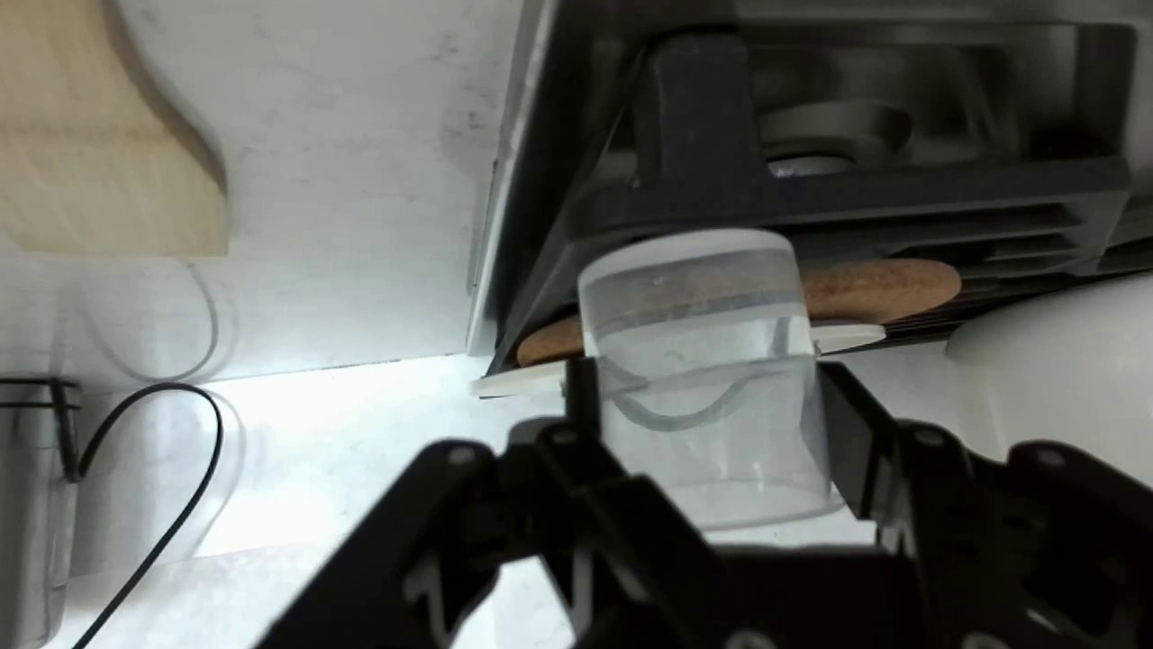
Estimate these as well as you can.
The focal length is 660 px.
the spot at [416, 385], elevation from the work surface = 24 millimetres
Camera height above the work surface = 93 millimetres
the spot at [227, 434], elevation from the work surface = 49 millimetres
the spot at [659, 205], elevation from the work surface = 47 millimetres
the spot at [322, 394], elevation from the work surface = 22 millimetres
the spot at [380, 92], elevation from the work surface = 0 millimetres
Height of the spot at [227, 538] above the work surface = 139 millimetres
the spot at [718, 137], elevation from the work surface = 34 millimetres
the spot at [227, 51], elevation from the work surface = 0 millimetres
